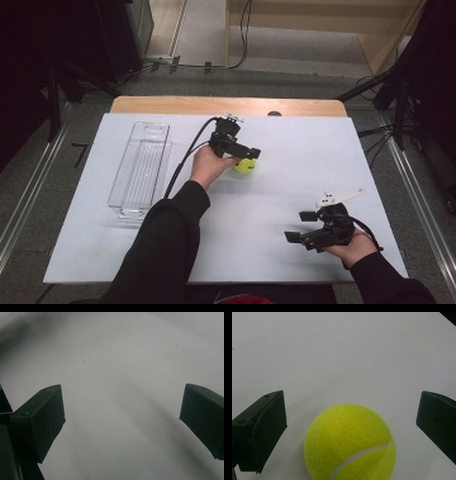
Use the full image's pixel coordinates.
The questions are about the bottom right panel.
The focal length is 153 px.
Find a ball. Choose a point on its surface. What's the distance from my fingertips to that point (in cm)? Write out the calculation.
Where the fingertips would meet: at (349, 398), depth ≈ 11.2 cm
Ball: at (350, 443), depth ≈ 8.7 cm
Forward = object depth − fingertip depth = 8.7 − 11.2 = -2.5 cm
Right of the fingertips ≈ -0.1 cm
Down from the fingertips ≈ 2.5 cm
Total distance = √(forward² + right² + down²) = √((-2.5)² + (-0.1)² + 2.5²) = 3.5 cm
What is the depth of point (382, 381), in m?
0.195
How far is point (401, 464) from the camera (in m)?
0.156
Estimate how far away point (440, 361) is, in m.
0.244
